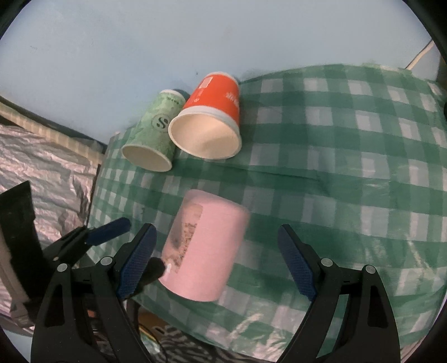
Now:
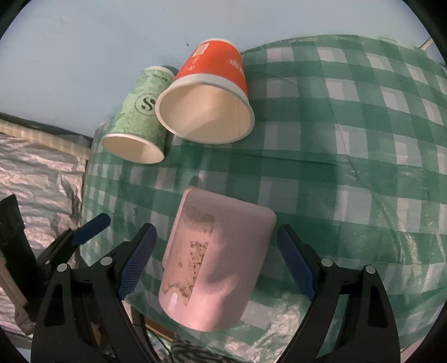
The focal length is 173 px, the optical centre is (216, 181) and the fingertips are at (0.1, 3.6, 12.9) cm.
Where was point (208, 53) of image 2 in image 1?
[210, 87]
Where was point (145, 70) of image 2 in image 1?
[160, 92]
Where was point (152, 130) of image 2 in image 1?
[164, 144]
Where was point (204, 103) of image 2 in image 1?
[204, 129]
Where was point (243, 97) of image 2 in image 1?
[233, 125]
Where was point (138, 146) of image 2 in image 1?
[152, 157]
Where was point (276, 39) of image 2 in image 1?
[271, 71]
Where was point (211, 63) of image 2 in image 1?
[211, 97]
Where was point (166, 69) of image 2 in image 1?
[177, 93]
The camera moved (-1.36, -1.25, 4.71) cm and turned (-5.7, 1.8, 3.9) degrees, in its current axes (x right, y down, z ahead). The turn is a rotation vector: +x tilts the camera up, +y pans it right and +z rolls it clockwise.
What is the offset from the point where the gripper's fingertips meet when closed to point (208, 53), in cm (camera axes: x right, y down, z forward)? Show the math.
Match in image 1: (210, 87)
Lens distortion: too large to triangulate
Depth by eye: about 13.1 cm
Right of the camera: about -0.7 cm
Down from the camera: about -12.1 cm
From the fingertips = (right, down, depth) - fingertips = (-0.7, -12.1, 13.1) - (0.1, 3.6, 12.9) = (-0.8, -15.7, 0.2) cm
Between the fingers? no
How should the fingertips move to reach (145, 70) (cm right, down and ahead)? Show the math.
Match in image 1: (160, 92)
Lens distortion: too large to triangulate
Depth by eye: about 20.4 cm
Right of the camera: about -10.7 cm
Down from the camera: about -16.7 cm
From the fingertips = (right, down, depth) - fingertips = (-10.7, -16.7, 20.4) - (0.1, 3.6, 12.9) = (-10.8, -20.3, 7.5) cm
Between the fingers? no
